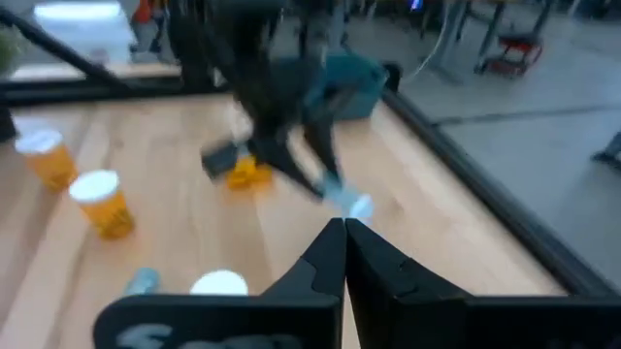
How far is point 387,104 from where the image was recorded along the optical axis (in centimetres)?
63.5

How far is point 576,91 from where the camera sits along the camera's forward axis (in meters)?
2.936

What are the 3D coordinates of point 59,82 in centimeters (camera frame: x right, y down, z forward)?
(-46.4, -17.1, 57.1)

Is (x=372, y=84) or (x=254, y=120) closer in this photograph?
(x=254, y=120)

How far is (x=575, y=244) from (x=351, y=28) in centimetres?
334.8

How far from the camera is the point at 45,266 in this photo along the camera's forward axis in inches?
12.41

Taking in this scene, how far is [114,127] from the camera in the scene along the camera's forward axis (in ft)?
1.677

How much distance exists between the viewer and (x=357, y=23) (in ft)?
13.428

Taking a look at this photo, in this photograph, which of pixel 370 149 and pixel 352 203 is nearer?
pixel 352 203

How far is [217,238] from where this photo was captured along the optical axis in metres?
0.357

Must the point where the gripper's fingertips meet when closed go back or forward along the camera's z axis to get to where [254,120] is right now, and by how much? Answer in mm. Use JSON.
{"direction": "forward", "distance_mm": 185}

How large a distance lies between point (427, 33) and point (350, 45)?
1177mm

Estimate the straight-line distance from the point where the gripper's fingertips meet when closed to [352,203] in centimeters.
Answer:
16.7

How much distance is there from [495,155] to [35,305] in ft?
7.557

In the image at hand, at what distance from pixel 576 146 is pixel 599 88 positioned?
1366 millimetres

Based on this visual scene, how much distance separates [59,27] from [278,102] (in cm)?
211.1

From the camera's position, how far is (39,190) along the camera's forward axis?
39.3 centimetres

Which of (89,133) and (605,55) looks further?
(605,55)

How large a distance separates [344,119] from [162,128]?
0.315 metres

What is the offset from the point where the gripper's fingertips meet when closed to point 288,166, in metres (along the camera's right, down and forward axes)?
(-0.033, -0.027, 0.186)

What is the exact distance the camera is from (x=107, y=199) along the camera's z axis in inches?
12.45

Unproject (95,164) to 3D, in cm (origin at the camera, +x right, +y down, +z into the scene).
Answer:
(-30.5, -1.6, 43.9)

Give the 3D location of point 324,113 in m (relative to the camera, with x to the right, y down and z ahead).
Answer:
(0.012, -0.060, 0.306)

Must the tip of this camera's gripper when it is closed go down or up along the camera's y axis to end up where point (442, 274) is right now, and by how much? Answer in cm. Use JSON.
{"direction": "down", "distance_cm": 9.0}

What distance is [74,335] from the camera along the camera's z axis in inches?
10.55

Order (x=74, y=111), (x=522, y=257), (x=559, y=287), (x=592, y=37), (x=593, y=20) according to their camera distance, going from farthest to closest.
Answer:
1. (x=593, y=20)
2. (x=592, y=37)
3. (x=74, y=111)
4. (x=522, y=257)
5. (x=559, y=287)

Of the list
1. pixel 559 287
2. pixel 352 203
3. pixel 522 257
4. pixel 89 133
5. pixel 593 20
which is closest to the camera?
pixel 352 203
